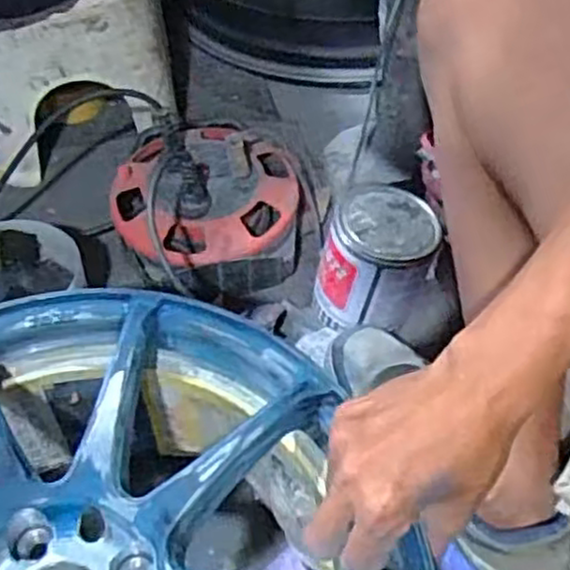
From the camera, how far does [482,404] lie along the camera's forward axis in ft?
1.30

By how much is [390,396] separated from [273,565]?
27.1 cm

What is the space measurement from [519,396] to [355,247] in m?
0.31

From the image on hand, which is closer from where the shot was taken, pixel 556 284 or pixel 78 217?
pixel 556 284

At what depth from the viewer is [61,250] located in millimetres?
759

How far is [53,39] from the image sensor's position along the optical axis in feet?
2.44

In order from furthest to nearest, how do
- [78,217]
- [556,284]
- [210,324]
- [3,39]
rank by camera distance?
[78,217]
[3,39]
[210,324]
[556,284]

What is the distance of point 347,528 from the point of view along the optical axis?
41.4 cm

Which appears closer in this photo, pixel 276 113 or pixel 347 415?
pixel 347 415

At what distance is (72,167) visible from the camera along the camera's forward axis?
88.5 cm

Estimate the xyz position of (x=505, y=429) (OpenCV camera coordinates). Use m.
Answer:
(0.116, 0.076, 0.401)

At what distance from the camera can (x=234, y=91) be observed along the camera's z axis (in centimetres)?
99.7

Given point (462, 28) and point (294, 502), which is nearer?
point (462, 28)

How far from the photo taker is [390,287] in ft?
2.35

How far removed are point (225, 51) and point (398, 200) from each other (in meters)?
0.44

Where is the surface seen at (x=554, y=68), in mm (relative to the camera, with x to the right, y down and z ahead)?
(152, -122, 419)

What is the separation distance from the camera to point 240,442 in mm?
473

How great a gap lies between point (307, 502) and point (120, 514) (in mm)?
162

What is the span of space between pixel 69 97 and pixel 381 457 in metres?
0.59

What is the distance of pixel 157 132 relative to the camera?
83.6cm

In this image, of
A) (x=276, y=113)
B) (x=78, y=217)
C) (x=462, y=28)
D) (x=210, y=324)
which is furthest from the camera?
(x=276, y=113)

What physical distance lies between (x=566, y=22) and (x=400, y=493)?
0.888 feet

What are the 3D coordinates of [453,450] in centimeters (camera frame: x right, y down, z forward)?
(8.7, 8.5, 39.4)
